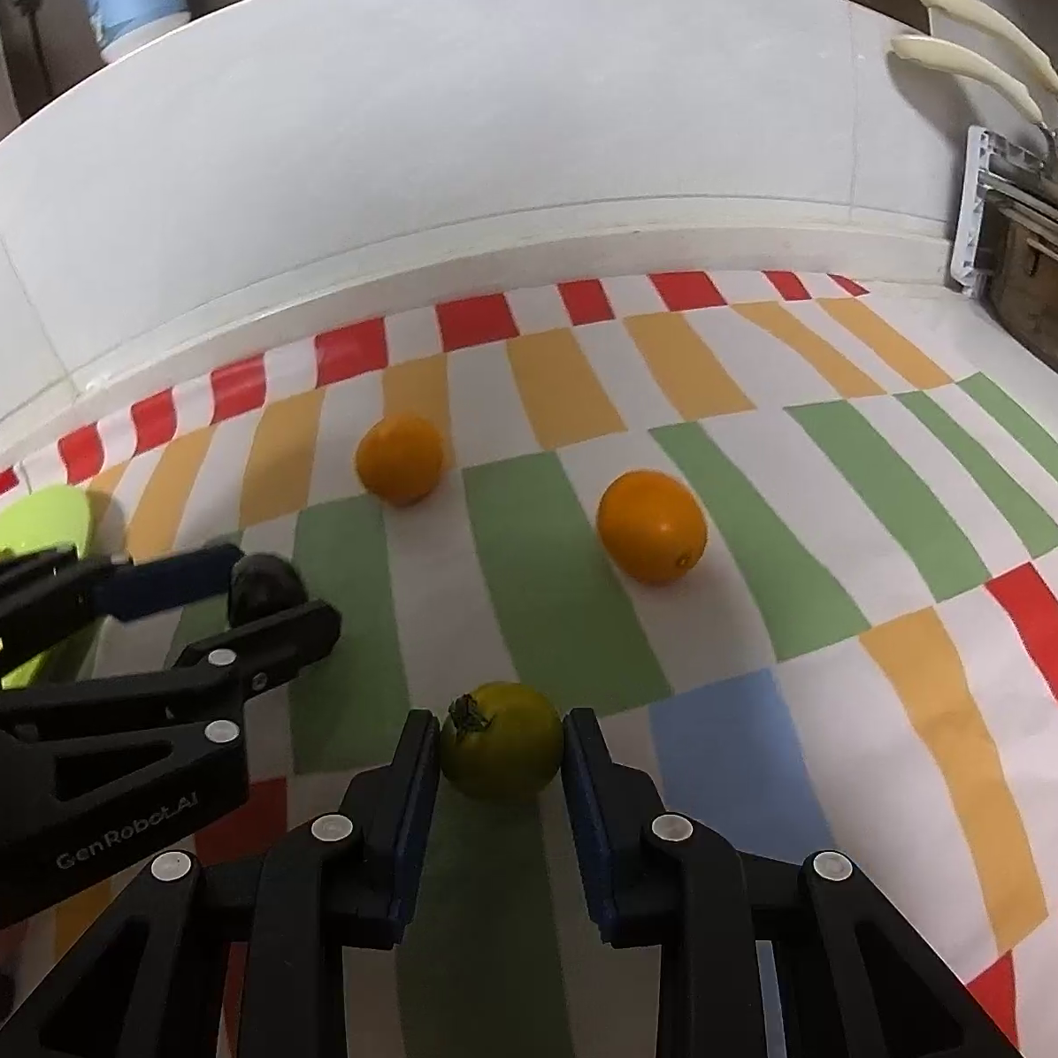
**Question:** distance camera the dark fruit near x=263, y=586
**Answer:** Roughly 0.159 meters

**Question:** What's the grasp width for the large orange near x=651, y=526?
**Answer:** Roughly 0.034 meters

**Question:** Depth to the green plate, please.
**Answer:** Roughly 0.233 meters

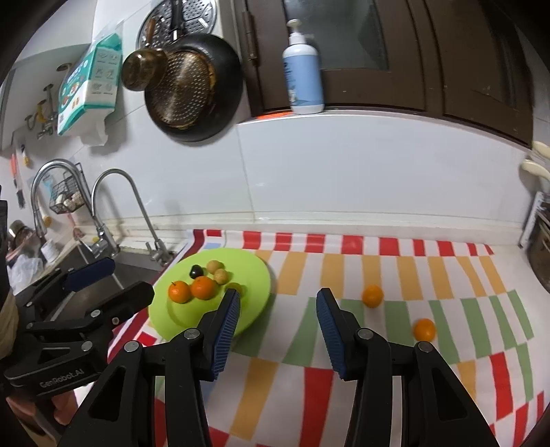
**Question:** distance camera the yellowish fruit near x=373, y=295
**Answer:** Roughly 0.268 meters

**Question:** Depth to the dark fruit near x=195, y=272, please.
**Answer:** Roughly 0.359 meters

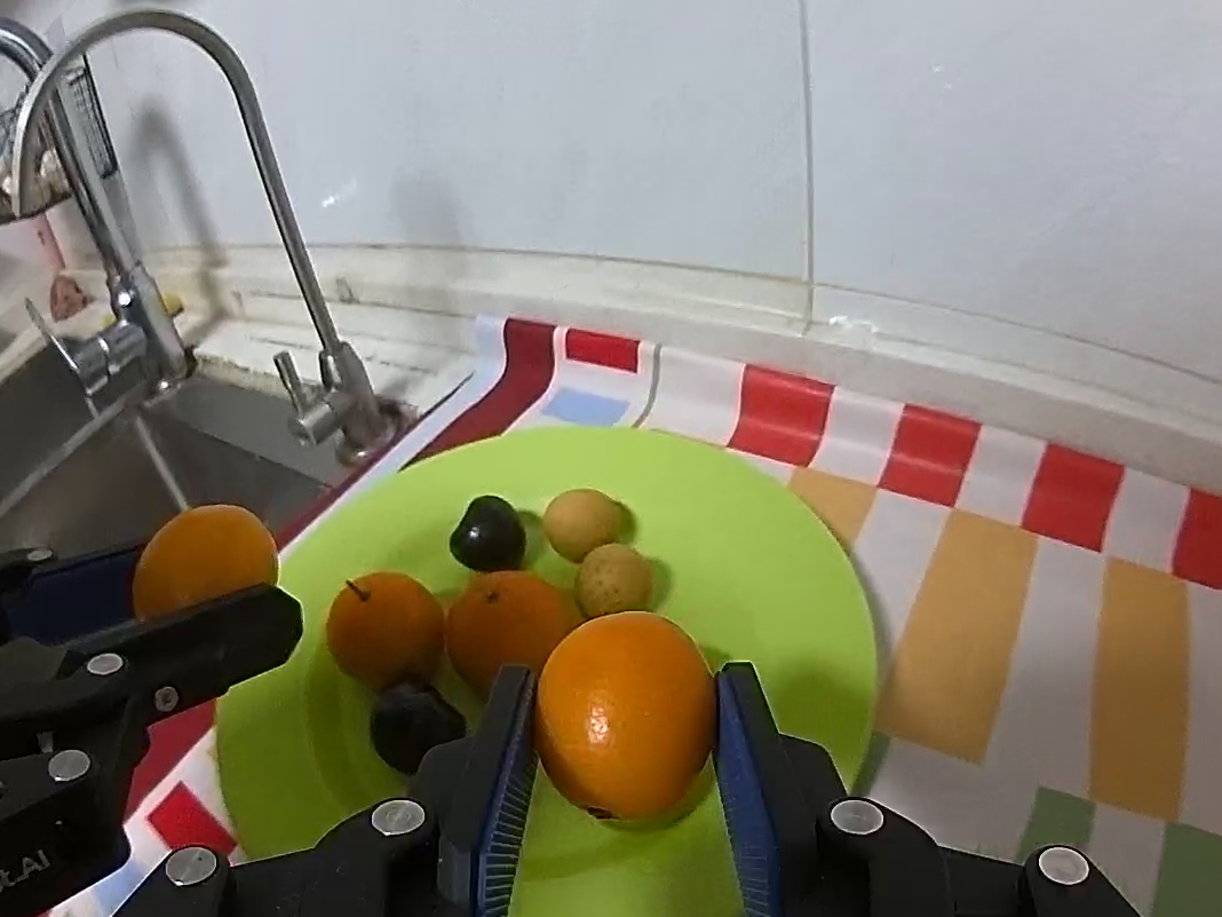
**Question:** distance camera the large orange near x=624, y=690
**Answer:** Roughly 0.103 meters

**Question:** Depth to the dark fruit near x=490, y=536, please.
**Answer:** Roughly 0.248 meters

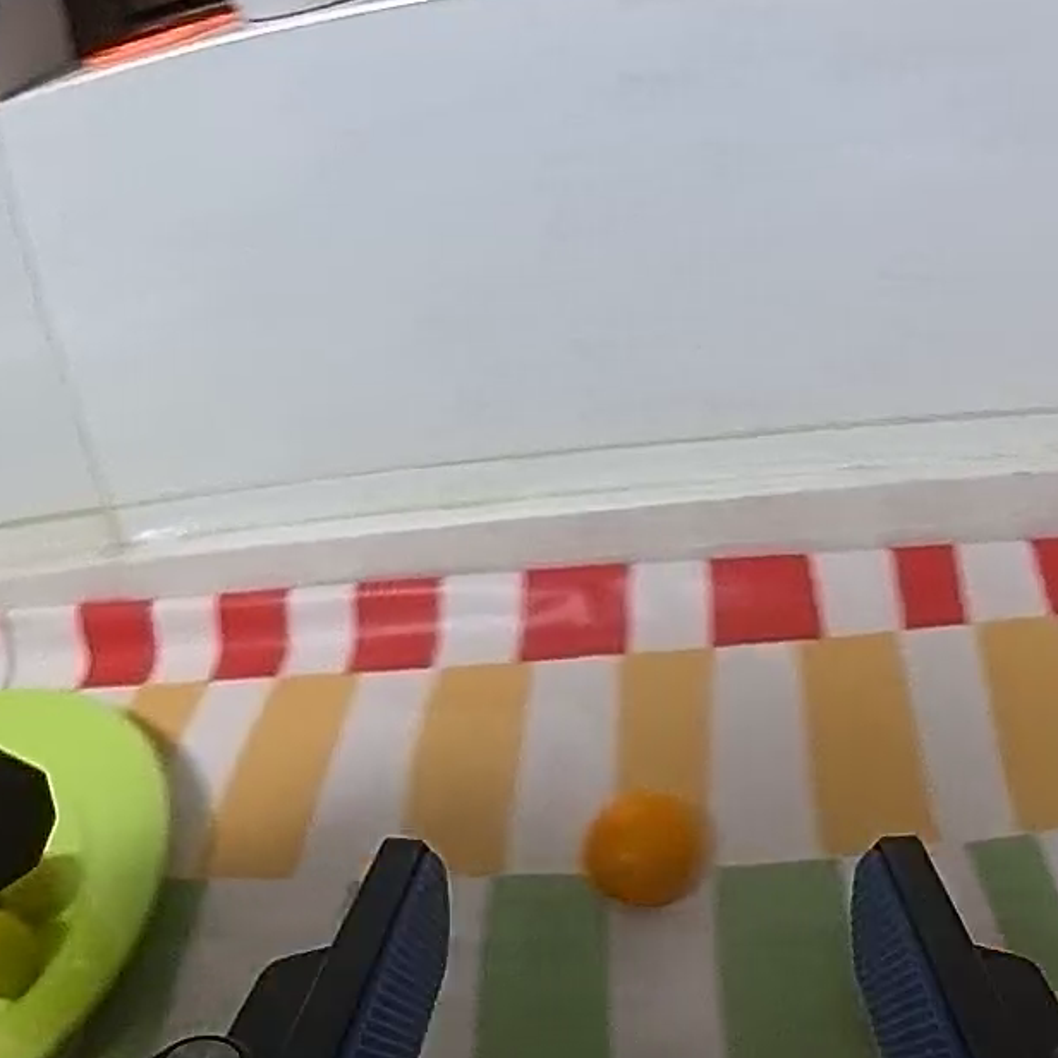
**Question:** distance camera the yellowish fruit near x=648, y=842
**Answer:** Roughly 0.295 meters

